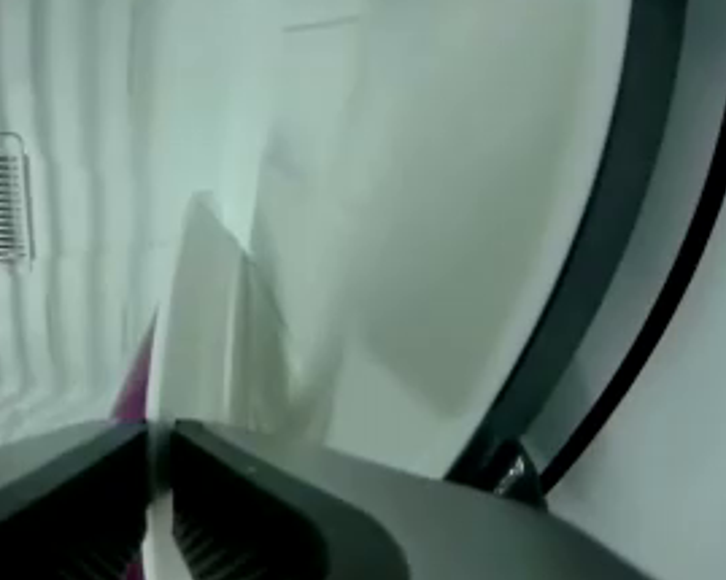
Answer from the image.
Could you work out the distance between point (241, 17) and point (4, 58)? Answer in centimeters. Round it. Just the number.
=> 15
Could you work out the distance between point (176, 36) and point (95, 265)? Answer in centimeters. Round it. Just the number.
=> 17
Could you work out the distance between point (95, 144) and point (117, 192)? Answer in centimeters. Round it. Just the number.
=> 4
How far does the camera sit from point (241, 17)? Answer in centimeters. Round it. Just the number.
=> 20
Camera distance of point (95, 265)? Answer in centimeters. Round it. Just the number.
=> 24
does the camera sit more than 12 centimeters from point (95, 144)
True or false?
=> true
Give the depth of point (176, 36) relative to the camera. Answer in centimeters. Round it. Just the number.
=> 19
